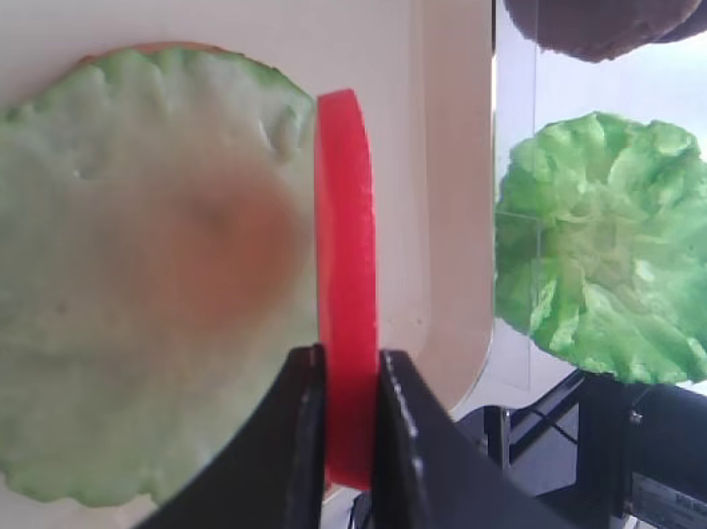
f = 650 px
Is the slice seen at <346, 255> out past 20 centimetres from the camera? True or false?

False

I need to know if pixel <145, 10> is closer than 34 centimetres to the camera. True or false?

True

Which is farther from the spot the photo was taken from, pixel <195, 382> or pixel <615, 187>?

Pixel <615, 187>

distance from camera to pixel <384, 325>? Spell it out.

Twenty-six centimetres

